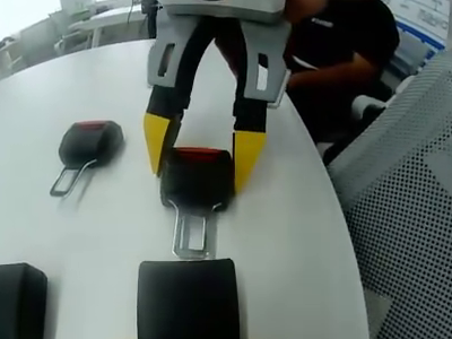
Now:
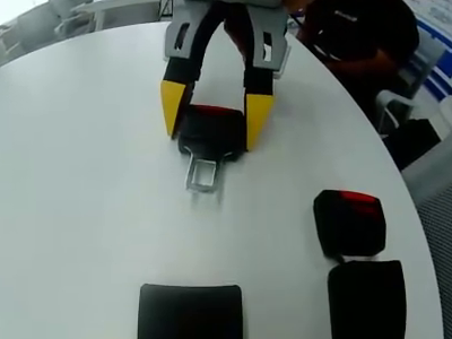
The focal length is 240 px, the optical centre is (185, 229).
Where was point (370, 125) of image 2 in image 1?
[297, 121]
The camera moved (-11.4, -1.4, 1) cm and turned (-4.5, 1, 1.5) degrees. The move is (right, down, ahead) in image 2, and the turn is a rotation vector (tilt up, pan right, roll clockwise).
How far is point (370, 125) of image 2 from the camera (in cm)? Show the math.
In image 1: (297, 121)
Lens distortion: too large to triangulate
Depth ~ 21.7 cm
